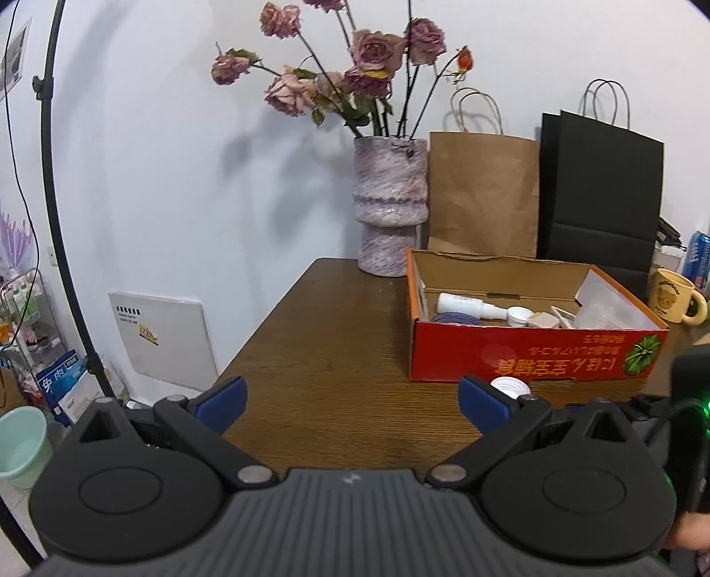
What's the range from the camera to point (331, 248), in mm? 707 mm.
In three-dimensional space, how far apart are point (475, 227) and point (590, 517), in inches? 22.6 in.
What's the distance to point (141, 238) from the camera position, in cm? 79.2 cm.
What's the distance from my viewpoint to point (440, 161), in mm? 550 mm.
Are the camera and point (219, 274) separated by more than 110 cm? No.
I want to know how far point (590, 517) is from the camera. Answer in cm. 3.7 cm.
